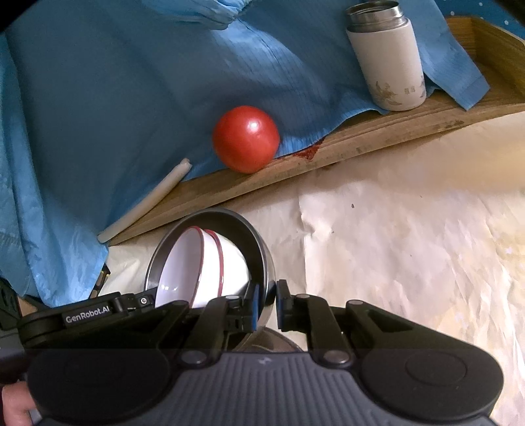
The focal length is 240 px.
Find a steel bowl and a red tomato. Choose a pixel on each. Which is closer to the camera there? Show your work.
Steel bowl: at (223, 221), depth ≈ 17.1 cm
Red tomato: at (246, 138), depth ≈ 22.0 cm
Depths: 17.1 < 22.0
Closer: steel bowl
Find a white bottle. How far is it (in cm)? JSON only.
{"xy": [380, 33], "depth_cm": 13.5}
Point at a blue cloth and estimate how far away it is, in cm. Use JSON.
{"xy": [126, 89], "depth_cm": 22.7}
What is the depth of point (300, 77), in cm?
22.1
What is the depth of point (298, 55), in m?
0.205
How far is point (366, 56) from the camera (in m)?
0.167
